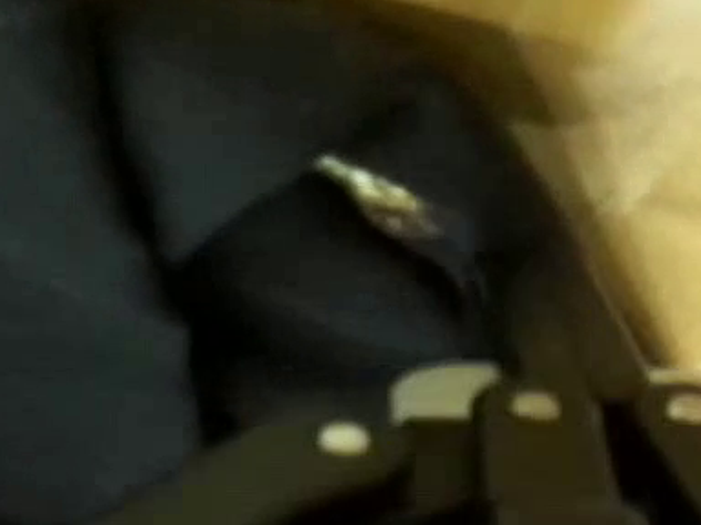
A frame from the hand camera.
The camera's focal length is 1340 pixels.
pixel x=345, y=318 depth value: 179 mm.
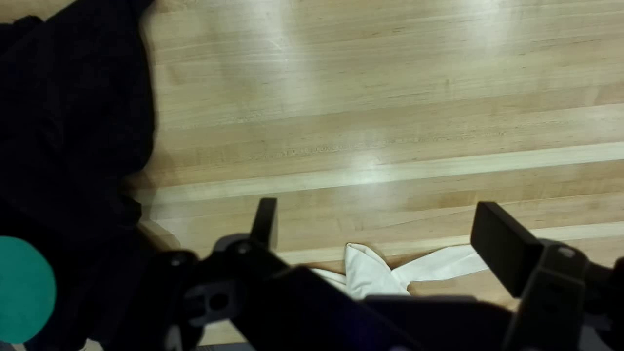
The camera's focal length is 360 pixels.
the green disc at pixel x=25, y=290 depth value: 378 mm.
